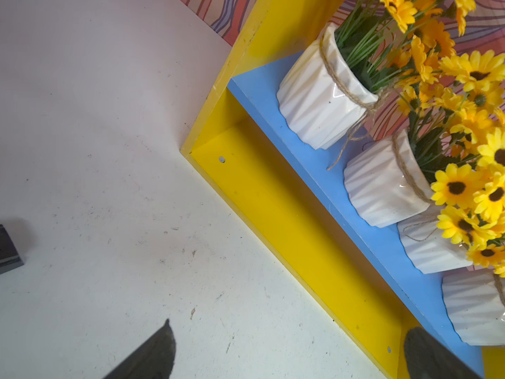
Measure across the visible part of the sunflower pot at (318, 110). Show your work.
True span: about 8.2 cm
Opposite edges: (297, 60), (356, 121)
Apparent span = sqrt((356 - 297)^2 + (121 - 60)^2) = 85 px
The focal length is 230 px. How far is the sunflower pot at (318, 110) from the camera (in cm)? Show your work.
Distance = focal length * true span / apparent span = 230 * 8.2 / 85 = 22.2 cm
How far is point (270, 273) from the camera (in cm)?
34.0
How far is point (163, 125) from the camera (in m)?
0.320
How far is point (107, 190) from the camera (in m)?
0.251
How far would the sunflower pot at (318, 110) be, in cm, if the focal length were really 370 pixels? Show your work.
Distance = focal length * true span / apparent span = 370 * 8.2 / 85 = 35.7 cm
